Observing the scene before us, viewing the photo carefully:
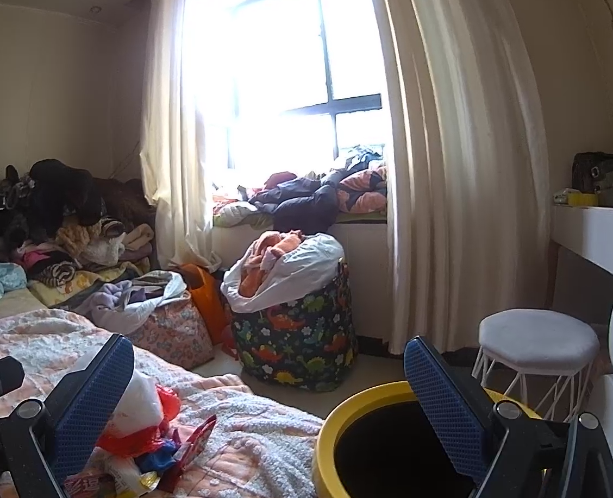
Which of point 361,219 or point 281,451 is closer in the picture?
point 281,451

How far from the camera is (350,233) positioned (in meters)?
1.523

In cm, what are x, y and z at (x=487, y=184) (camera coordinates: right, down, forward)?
(70.8, -24.3, 114.1)

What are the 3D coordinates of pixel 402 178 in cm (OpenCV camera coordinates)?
(37.4, -26.7, 123.5)

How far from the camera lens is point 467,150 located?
1.172 metres

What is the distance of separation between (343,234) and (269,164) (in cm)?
120.5

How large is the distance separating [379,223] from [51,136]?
2.417 meters

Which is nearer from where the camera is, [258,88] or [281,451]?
[281,451]

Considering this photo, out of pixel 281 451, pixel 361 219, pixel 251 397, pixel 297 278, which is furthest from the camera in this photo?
pixel 361 219

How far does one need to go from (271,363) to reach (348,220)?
2.352ft

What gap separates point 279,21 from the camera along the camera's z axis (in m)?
2.317

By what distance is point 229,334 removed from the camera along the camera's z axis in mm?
1750

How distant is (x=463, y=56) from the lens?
1.089m

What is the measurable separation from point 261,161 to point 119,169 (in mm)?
1108

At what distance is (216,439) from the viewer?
1.096ft

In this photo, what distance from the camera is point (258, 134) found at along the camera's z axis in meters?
2.540

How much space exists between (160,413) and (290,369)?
3.424 ft

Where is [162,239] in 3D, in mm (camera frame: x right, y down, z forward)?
(-848, -55, 1850)

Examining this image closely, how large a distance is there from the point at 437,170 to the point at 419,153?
0.095 metres

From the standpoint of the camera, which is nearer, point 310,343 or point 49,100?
point 310,343

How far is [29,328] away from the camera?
1.911 feet

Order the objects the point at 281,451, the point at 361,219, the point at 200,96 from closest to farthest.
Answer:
the point at 281,451 < the point at 361,219 < the point at 200,96

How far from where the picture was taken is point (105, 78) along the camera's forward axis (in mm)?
2254
